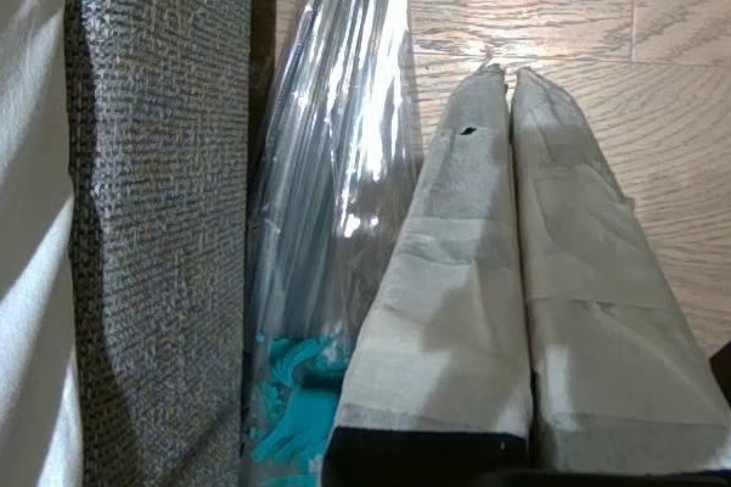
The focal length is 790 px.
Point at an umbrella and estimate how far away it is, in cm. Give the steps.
Pixel: (336, 168)
Edge pixels: (267, 118), (412, 145)
Size in pixels = sqrt((412 - 267)**2 + (145 - 118)**2) = 147 px
Real size ~ 10.3 cm
Depth = focal length * real size / size in pixels = 790 * 10.3 / 147 = 55.4 cm
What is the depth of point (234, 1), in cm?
43.0
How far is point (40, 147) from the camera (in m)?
0.24
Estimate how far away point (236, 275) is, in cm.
45.0
